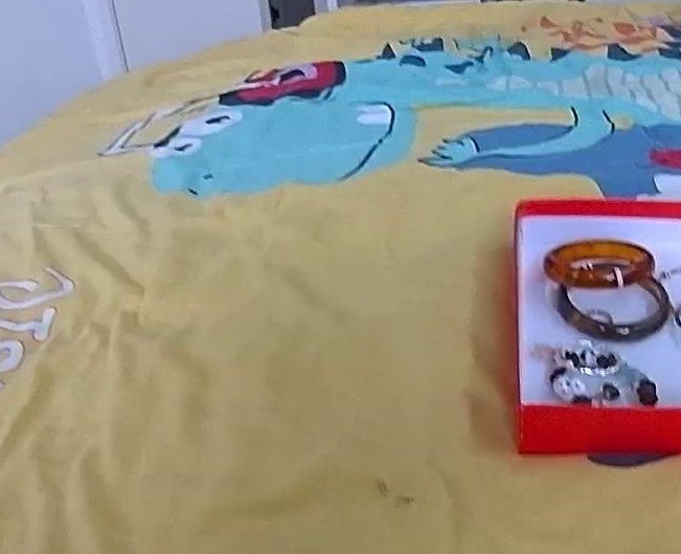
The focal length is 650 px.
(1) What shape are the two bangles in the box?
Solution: Round rings
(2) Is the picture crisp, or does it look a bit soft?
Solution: It looks a bit soft, with fine details such as the beads blurred.
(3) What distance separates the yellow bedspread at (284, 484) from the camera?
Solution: 32.6cm
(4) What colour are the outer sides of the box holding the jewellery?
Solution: Red
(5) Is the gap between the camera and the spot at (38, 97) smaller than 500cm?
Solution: Yep
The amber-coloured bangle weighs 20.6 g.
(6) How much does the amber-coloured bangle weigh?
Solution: 20.6 g
